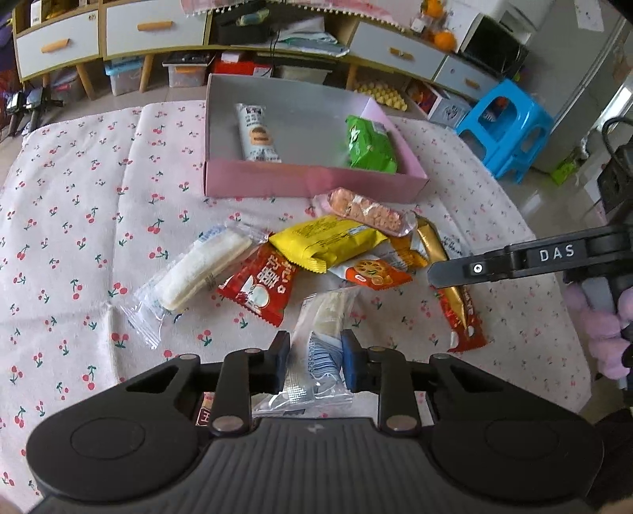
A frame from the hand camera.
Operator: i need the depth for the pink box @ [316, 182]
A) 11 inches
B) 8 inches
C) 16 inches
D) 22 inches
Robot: A)
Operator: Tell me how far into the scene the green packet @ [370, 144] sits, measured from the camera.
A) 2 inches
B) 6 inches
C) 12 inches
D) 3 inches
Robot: C)
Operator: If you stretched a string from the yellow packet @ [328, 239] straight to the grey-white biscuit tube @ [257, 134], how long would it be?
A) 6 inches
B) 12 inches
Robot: A)
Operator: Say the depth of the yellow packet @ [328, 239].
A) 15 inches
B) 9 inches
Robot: B)
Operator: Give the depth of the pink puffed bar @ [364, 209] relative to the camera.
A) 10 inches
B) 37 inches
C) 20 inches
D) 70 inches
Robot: A)
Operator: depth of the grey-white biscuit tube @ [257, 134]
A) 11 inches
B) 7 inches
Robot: A)
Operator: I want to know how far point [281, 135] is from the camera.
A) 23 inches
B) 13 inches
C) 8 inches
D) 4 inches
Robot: B)
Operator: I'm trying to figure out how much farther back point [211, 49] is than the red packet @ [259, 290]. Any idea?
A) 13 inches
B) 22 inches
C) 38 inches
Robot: B)
